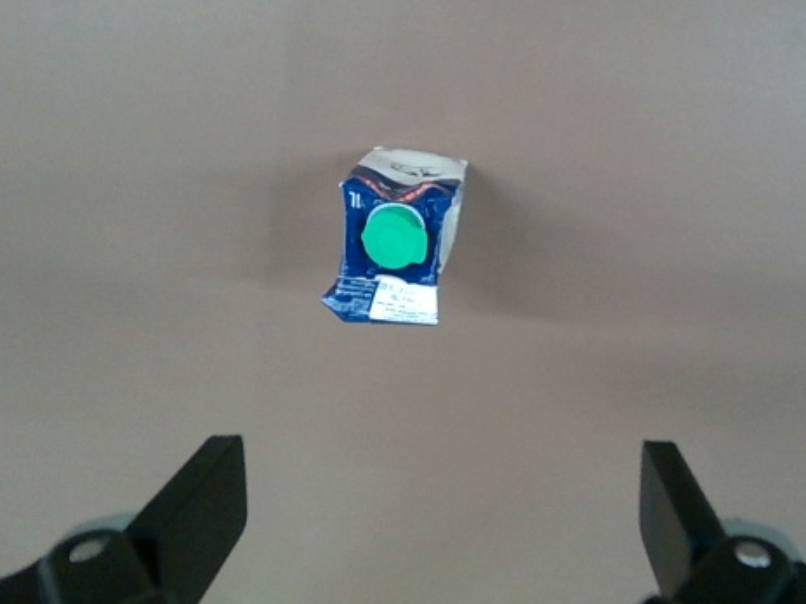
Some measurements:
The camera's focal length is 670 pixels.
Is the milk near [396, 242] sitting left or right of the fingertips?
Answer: For the milk near [396, 242], it's left.
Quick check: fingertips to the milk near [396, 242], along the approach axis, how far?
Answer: Around 7.4 inches forward.
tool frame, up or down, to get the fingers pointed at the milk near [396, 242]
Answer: Go up.
